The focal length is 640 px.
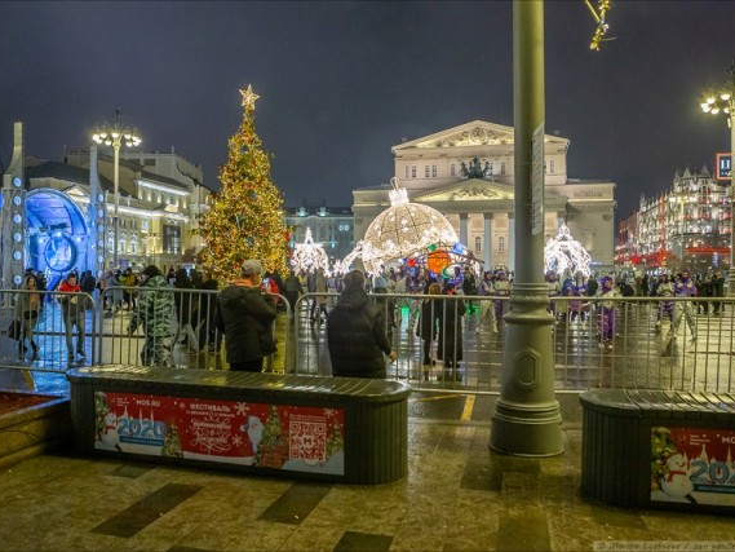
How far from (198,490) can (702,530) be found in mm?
3654

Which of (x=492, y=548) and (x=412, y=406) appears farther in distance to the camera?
(x=412, y=406)

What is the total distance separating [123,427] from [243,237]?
54.5 ft

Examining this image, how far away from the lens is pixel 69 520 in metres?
4.46

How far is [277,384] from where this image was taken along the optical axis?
17.5 ft

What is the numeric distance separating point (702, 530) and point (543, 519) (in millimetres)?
1029

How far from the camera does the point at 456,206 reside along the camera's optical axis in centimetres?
7405

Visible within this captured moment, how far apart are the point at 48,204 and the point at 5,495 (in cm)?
2680

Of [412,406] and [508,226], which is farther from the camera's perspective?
[508,226]

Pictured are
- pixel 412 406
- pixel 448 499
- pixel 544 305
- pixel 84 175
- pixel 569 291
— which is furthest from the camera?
pixel 84 175

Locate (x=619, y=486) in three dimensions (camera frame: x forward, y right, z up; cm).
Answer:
(463, 184, -153)

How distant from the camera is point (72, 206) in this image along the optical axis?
92.7 feet

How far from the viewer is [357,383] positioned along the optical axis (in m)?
5.40

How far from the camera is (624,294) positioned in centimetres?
1960

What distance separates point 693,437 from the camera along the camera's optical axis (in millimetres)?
4433

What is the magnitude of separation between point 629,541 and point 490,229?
71156 mm

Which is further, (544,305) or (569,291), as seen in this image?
(569,291)

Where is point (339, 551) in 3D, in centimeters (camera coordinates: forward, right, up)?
(399, -18, -171)

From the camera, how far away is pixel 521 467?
220 inches

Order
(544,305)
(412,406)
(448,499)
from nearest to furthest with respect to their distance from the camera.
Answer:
(448,499), (544,305), (412,406)

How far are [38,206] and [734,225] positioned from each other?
29036 mm

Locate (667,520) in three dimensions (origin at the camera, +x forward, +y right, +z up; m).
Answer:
(4.40, 2.08, -1.70)

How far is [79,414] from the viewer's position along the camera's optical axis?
5870mm
